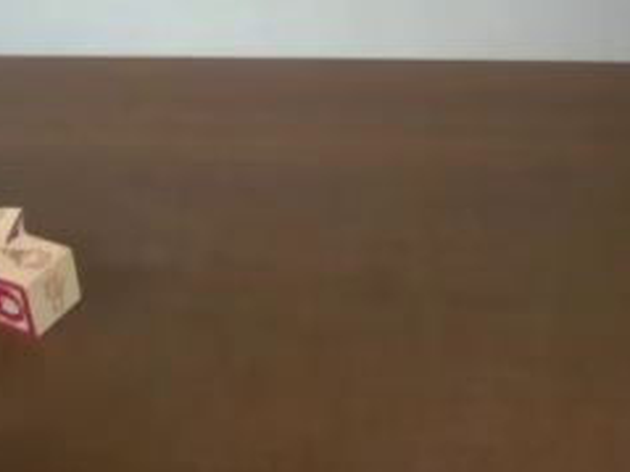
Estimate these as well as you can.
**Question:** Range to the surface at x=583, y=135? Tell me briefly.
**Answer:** Depth: 53.1 cm.

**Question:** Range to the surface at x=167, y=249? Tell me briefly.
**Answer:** Depth: 43.5 cm.

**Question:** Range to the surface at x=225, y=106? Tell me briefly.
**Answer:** Depth: 57.0 cm.

